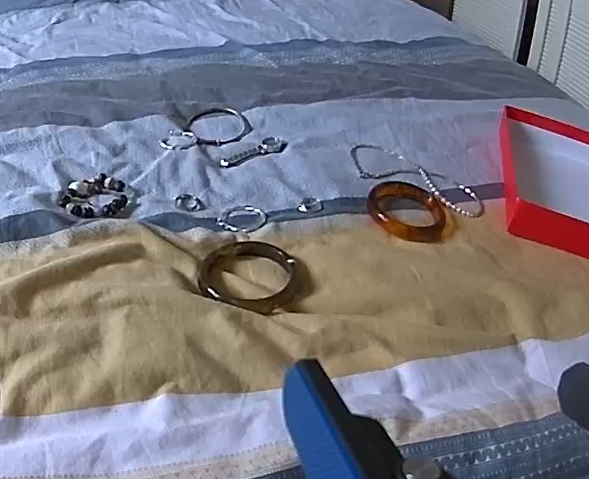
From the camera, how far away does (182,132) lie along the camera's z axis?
552 mm

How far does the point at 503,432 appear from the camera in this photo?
11.72 inches

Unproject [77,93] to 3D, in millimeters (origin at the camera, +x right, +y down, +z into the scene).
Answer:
(-269, -188, 603)

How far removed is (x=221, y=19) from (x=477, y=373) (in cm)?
78.7

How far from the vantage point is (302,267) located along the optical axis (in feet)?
1.35

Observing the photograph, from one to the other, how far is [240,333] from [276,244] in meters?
0.10

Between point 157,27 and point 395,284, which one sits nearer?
point 395,284

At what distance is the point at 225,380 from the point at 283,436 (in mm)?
57

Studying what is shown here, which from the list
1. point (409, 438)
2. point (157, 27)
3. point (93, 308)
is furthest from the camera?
point (157, 27)

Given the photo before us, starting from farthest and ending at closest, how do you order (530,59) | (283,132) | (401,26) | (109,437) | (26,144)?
(530,59)
(401,26)
(283,132)
(26,144)
(109,437)

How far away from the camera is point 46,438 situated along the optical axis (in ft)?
0.84

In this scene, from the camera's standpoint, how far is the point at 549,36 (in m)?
1.50

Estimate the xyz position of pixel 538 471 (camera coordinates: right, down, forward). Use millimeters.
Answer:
(167, 143, 287)

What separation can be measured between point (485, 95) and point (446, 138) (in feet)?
0.63

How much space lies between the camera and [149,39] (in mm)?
803

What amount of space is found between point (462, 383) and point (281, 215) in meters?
0.21

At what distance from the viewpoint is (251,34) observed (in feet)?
2.76

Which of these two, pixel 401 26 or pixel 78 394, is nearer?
pixel 78 394

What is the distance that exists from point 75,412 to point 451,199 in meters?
0.39

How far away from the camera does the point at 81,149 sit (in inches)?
19.80

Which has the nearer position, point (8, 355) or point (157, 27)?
point (8, 355)

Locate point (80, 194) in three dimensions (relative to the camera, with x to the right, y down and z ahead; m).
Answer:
(-0.193, -0.041, 0.444)

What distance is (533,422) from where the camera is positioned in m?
0.31
